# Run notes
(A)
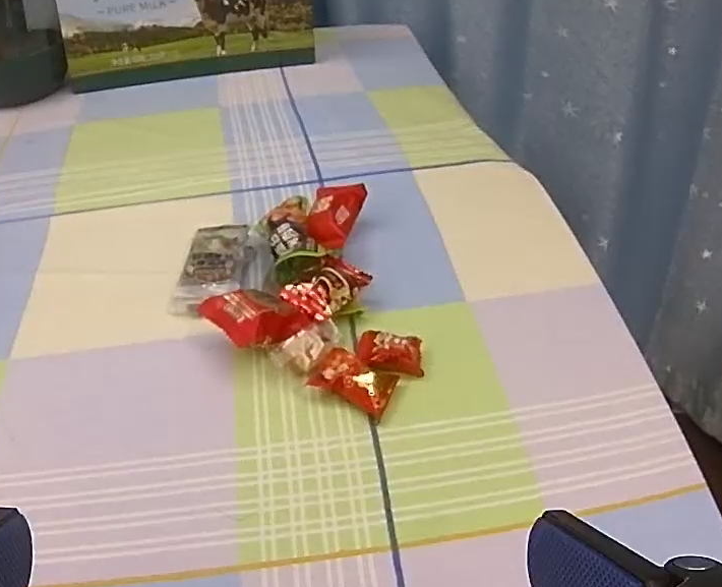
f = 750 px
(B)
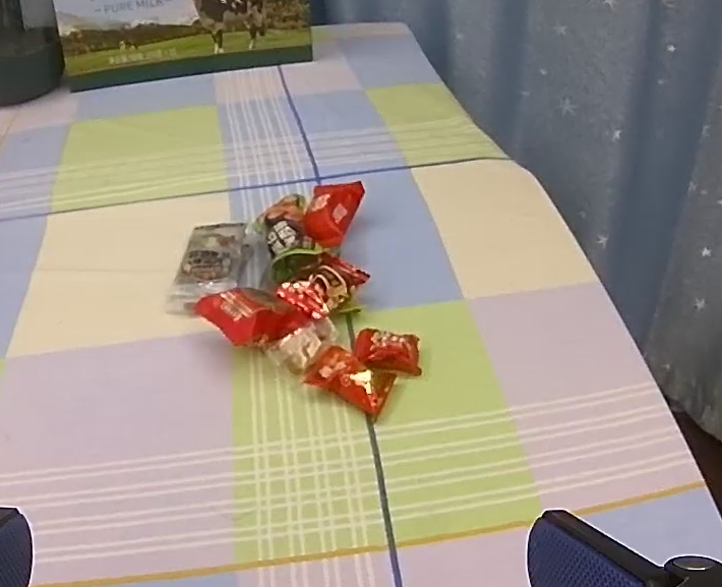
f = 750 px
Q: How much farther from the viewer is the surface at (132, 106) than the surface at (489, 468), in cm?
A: 36.6
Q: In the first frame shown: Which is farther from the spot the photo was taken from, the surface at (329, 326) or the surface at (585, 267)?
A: surface at (585, 267)
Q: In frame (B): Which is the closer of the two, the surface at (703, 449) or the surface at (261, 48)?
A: surface at (261, 48)
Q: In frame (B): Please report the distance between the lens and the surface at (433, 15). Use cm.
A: 98.0
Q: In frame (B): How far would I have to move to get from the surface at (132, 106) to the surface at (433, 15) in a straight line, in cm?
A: 44.4
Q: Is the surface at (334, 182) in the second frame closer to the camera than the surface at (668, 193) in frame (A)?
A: yes
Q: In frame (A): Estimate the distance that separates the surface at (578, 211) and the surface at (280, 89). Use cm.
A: 53.8
